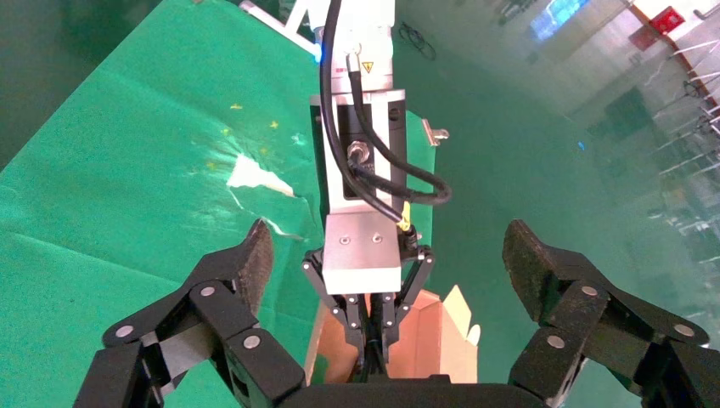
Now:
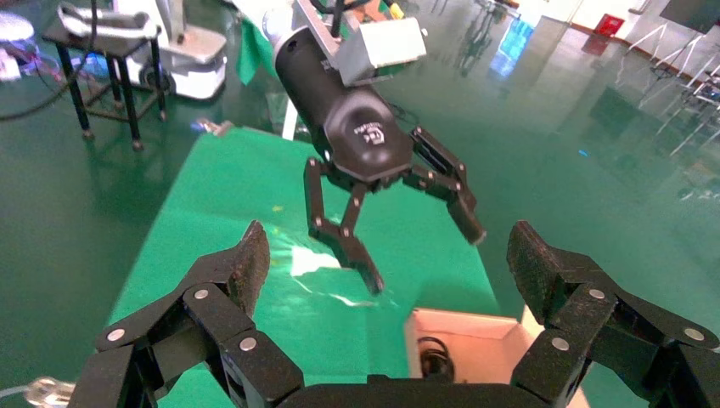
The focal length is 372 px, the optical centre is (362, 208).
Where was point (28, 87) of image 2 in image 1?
out of view
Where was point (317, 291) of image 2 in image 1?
[248, 209]
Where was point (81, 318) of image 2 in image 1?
[14, 152]
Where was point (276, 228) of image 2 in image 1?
[227, 128]
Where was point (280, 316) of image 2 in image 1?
[200, 225]
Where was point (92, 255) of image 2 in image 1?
[39, 88]
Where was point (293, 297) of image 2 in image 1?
[221, 209]
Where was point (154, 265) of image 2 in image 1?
[69, 127]
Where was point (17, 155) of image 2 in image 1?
out of view
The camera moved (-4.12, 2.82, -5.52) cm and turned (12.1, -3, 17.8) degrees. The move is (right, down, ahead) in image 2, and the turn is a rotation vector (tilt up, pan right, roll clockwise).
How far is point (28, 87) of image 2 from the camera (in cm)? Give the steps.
Match in image 1: out of view, so can't triangulate
Depth by eye ≈ 176.9 cm
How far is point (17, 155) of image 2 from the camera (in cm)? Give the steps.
Match in image 1: out of view, so can't triangulate
Depth by eye ≈ 148.4 cm
